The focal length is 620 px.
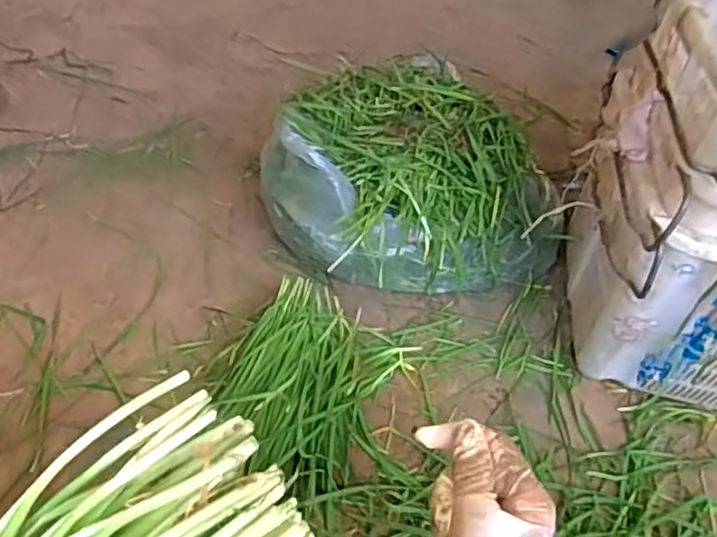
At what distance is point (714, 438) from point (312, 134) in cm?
80.6

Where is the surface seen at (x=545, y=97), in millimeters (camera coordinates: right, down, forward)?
(499, -458, 1684)

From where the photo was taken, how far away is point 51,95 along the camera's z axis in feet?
4.74

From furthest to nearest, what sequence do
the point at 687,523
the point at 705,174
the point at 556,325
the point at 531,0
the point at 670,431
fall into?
the point at 531,0 → the point at 556,325 → the point at 670,431 → the point at 687,523 → the point at 705,174

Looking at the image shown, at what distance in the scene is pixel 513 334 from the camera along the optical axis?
1.10 meters

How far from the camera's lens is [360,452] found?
0.92 meters

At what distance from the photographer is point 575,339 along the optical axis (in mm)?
1087

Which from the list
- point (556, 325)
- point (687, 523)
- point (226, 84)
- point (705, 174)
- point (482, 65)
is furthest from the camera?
point (482, 65)

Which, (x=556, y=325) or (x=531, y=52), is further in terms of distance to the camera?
(x=531, y=52)

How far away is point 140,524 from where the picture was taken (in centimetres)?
26.2

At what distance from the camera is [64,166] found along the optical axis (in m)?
1.28

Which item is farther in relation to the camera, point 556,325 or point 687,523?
point 556,325

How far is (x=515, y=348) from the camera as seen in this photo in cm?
108.1

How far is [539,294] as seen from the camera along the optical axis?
1183mm

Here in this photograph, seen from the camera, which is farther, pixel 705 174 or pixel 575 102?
pixel 575 102

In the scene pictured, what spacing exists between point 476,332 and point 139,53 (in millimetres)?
1159

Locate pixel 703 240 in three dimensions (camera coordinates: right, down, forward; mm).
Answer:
(424, -35, 784)

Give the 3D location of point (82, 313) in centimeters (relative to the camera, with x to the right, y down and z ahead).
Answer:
(-46.6, 7.5, 102.7)

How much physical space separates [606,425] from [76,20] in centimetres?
164.5

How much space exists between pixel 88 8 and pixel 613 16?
1726 mm

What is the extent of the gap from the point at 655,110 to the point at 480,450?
69.9 centimetres

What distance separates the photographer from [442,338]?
3.554 feet

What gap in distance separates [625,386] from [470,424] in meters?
0.81
